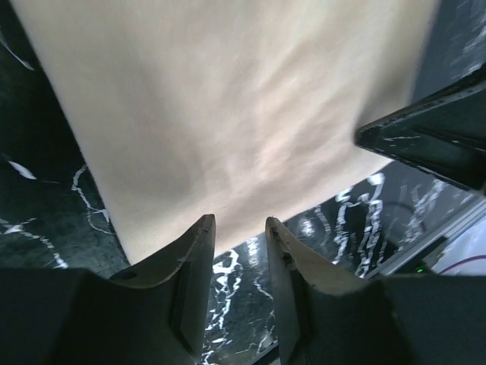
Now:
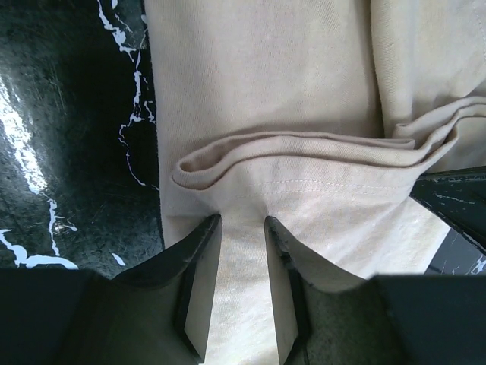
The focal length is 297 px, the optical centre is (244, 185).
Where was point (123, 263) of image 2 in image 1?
[31, 175]
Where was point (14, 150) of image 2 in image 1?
out of view
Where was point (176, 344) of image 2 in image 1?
on the gripper
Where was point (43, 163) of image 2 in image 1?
out of view
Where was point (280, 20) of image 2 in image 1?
out of view
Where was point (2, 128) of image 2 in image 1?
out of view
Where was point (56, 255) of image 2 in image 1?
out of view
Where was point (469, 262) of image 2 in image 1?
[428, 180]
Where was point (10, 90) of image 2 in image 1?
out of view
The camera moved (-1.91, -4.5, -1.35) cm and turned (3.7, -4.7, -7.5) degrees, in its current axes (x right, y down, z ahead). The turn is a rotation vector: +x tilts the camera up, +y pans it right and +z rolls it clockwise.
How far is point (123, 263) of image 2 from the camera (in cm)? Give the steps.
Match in image 1: (31, 175)
Lens distortion: small
Corrected for the turn = (31, 175) rotated by (-3.7, 4.7, 7.5) degrees = (68, 169)
Shift in y = 169 - 263 = -94 px
Pixels from centre = 169 - 185 = -16 px
Depth = (focal length * move down - pixels from centre * move ahead) / shift = (297 * (-4.5) - (-16) * (-1.35)) / (-94) = (-1336.5 - 21.6) / (-94) = -1358.1 / (-94) = 14.4 cm
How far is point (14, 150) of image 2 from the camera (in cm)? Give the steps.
Match in image 1: out of view, so can't triangulate
Estimated depth: about 10.2 cm
